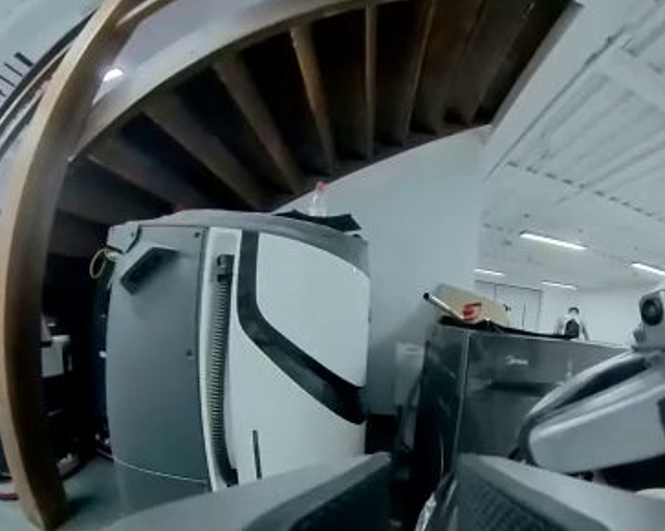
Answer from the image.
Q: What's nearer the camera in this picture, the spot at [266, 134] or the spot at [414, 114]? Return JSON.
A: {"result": "spot at [266, 134]"}
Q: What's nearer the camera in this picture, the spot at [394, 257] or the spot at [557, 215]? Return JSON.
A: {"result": "spot at [394, 257]"}
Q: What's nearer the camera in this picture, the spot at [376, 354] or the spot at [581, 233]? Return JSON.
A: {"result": "spot at [376, 354]"}
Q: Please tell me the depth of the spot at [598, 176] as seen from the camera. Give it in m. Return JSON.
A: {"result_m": 2.07}
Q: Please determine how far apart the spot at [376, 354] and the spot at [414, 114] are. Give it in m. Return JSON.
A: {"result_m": 1.67}
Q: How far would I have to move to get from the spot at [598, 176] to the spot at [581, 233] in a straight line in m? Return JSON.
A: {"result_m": 1.66}
